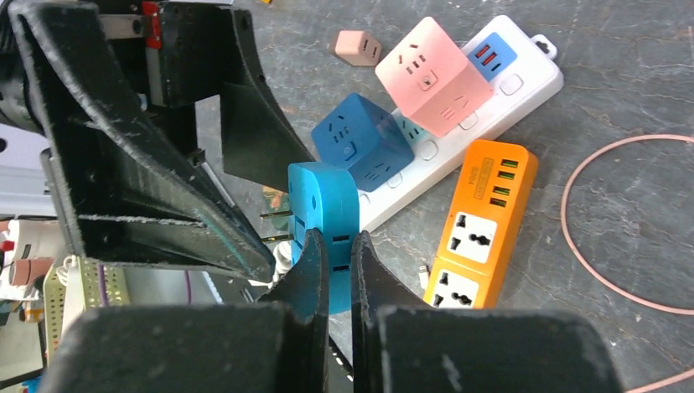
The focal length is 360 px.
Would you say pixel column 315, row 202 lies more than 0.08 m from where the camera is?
yes
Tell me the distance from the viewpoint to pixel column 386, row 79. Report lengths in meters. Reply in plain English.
Along the camera's viewing axis, pixel column 386, row 79 is 0.288 m out.
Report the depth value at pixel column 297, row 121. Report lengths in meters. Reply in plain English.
Looking through the camera, pixel column 297, row 121 is about 0.485 m away.
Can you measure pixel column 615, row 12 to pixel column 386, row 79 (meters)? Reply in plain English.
Measured in 3D, the distance from pixel column 615, row 12 to pixel column 386, row 79 is 0.178 m.
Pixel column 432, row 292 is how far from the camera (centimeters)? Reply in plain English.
The camera is separated from pixel column 432, row 292 by 30.3 cm.
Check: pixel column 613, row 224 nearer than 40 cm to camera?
yes
